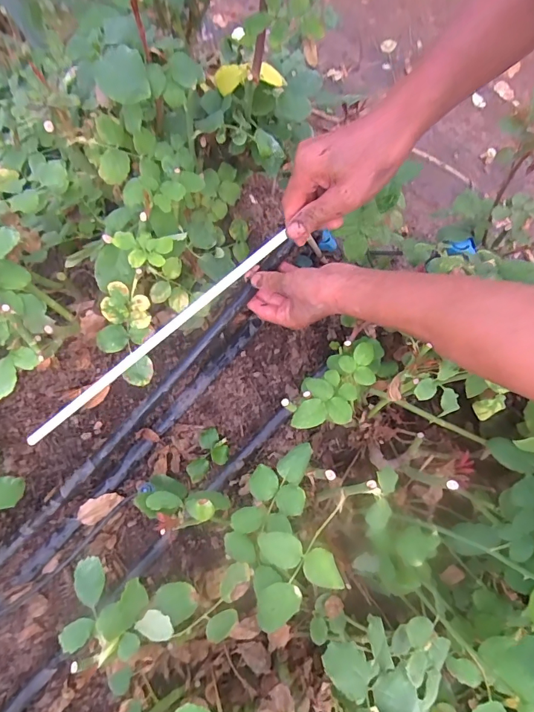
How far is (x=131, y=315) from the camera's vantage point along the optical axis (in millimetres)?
451

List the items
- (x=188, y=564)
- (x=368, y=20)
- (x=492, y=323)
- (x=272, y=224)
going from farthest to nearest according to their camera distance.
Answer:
(x=368, y=20) > (x=272, y=224) > (x=188, y=564) > (x=492, y=323)

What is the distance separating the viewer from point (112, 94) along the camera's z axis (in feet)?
1.21

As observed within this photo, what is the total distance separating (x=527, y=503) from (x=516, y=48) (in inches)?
15.08

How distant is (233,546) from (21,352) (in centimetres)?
26.6

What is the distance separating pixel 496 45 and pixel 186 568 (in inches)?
23.17

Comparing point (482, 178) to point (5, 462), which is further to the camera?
point (482, 178)

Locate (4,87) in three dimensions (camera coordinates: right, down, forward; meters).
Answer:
(-0.493, -0.505, 0.808)

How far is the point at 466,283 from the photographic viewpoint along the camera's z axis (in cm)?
35.6

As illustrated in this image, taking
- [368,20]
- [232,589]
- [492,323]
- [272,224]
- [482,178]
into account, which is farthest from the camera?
[368,20]

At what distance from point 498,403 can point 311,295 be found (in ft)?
0.67

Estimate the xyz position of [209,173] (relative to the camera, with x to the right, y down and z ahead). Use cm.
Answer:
(-7.0, -22.2, 52.2)

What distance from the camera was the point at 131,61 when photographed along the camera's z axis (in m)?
0.37

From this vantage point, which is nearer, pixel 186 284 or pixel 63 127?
pixel 63 127

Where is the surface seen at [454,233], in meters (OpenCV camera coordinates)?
(0.247, -0.161, 0.566)

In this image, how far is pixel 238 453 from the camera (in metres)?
0.54

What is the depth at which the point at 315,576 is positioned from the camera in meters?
0.37

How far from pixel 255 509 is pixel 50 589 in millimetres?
297

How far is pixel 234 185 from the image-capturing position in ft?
1.78

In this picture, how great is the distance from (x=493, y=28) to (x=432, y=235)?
639 mm

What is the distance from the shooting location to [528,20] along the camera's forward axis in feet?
1.02

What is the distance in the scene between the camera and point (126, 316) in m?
0.45
